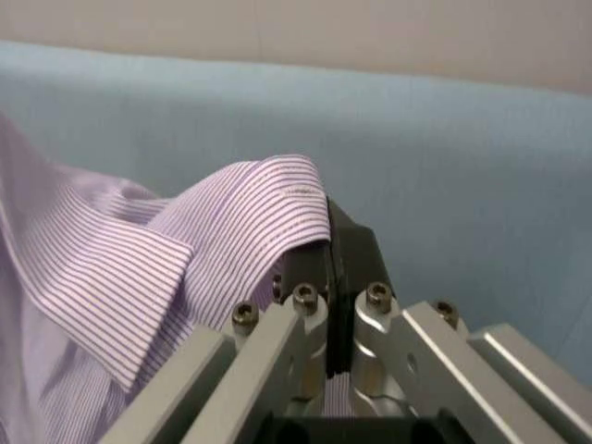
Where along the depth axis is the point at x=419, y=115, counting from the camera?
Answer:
about 44.4 centimeters
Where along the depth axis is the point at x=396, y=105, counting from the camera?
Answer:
about 45.8 centimeters
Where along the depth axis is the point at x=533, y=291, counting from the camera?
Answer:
about 42.5 centimeters
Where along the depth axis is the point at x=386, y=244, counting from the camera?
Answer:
about 51.8 centimeters
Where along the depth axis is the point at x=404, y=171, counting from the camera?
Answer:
about 46.1 centimeters
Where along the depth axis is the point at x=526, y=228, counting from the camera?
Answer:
about 40.2 centimeters
